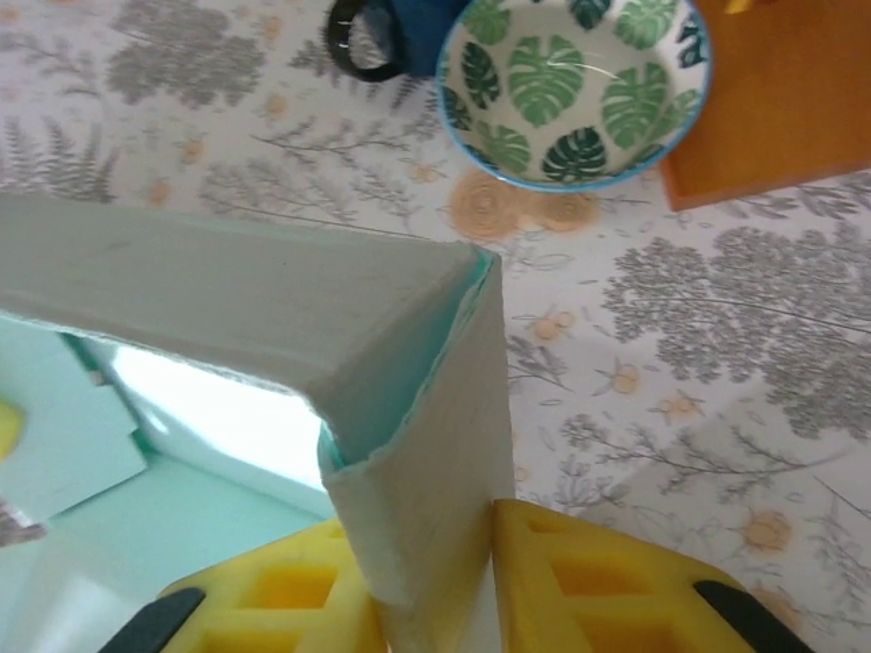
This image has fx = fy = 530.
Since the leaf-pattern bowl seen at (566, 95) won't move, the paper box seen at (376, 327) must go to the right in the image to meet it.
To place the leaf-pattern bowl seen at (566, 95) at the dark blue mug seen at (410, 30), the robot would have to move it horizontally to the left in the image.
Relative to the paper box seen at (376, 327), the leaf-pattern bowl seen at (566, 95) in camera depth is farther.
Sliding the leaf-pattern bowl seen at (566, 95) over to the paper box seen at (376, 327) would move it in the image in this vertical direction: down.
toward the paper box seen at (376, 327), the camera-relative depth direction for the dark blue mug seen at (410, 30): closer
